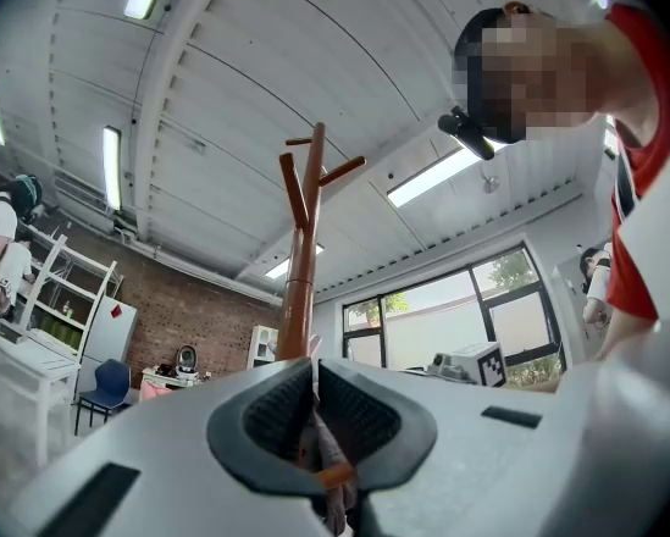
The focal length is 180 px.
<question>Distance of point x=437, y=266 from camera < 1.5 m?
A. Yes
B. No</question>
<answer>B</answer>
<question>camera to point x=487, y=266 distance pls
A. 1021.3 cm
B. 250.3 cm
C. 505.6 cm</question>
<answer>B</answer>
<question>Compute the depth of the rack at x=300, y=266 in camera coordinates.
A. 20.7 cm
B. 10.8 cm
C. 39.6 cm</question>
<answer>A</answer>
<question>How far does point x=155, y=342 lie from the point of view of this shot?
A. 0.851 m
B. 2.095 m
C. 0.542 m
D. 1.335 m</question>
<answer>B</answer>
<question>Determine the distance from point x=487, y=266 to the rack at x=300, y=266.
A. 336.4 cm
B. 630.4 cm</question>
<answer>A</answer>
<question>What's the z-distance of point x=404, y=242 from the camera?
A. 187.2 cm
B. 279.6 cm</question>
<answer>B</answer>
